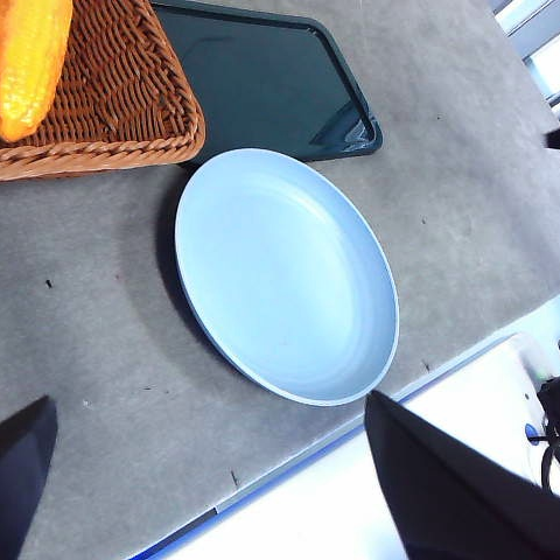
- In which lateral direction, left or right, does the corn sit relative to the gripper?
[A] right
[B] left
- B
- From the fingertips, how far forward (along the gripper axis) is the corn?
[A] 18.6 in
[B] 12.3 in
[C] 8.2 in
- C
